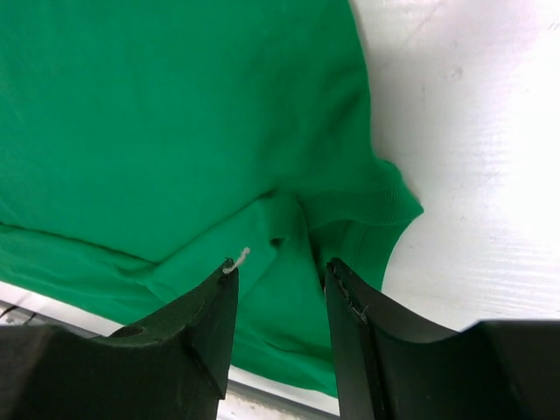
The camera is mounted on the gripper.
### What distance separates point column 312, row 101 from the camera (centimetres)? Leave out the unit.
15.2

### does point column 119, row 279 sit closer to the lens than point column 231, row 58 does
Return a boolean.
false

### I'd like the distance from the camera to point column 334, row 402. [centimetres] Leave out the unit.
30.8

